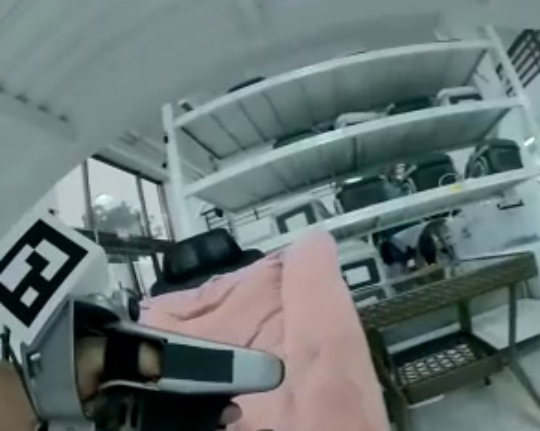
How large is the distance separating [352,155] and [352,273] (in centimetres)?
75.0

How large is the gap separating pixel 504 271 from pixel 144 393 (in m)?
0.761

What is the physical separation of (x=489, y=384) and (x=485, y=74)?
6.907 ft

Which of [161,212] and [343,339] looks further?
[161,212]

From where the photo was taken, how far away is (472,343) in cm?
79.6

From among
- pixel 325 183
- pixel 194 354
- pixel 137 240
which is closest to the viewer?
pixel 194 354

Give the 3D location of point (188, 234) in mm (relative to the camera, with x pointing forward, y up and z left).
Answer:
(1552, -89, 420)

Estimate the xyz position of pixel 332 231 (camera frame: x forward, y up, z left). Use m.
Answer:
(1.421, -0.073, -0.309)

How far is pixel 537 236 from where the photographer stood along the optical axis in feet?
3.779

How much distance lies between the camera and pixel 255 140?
2.196 meters

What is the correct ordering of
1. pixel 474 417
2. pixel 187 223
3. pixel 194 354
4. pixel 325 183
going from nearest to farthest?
pixel 194 354
pixel 474 417
pixel 187 223
pixel 325 183

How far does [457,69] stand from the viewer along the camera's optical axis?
157.4 centimetres

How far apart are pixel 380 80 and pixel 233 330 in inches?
68.48

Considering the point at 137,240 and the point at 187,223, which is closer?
the point at 187,223

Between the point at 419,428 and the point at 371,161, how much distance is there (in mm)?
1646

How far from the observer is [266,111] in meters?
1.879

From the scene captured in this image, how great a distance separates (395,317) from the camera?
1.958 ft

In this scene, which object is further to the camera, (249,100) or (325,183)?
(325,183)

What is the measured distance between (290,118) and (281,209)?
0.706 m

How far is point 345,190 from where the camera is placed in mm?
1512

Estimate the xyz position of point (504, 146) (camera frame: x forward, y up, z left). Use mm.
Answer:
(1232, 488, -1226)

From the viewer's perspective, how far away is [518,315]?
117.4cm

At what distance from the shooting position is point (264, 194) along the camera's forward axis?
6.686 ft
